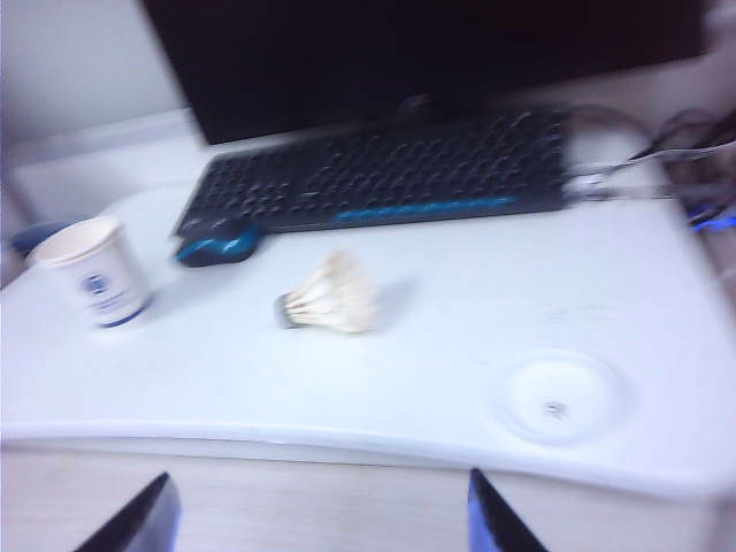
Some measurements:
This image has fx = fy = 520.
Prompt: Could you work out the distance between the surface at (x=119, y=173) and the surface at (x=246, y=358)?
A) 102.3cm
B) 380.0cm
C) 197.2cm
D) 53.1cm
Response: D

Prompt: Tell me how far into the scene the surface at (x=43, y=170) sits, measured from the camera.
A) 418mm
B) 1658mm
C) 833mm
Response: C

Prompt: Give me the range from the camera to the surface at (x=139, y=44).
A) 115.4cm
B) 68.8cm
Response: B

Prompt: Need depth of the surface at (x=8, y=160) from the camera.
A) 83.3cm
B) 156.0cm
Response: A

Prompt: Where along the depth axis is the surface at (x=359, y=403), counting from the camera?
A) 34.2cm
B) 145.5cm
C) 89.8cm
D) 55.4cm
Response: A

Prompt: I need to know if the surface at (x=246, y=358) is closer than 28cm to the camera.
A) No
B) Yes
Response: A

